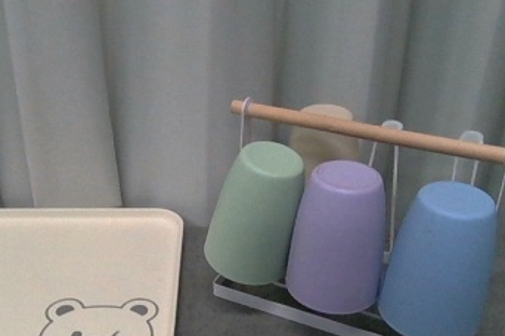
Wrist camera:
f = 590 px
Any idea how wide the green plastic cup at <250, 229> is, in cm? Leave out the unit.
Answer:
6.8
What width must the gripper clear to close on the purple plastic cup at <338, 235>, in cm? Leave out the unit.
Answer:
6.9
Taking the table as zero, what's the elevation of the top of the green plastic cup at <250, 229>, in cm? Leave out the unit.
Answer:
16.3
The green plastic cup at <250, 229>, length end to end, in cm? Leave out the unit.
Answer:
12.0
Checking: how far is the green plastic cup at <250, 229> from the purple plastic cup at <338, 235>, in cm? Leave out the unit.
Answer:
7.5
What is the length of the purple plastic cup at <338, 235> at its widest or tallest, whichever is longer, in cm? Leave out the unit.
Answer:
11.9
